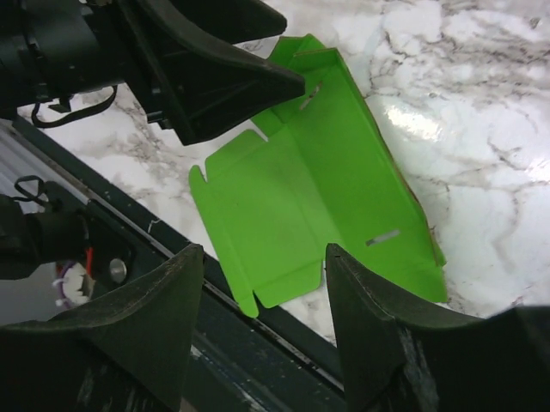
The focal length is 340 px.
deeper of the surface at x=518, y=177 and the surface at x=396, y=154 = the surface at x=396, y=154
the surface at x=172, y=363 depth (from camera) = 10.3 centimetres
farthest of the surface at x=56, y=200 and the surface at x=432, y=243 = the surface at x=56, y=200
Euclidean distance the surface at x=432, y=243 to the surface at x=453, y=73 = 12.2 centimetres
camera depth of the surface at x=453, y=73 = 23.7 centimetres
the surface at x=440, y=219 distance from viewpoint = 24.5 centimetres
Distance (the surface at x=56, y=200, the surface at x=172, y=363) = 45.4 centimetres
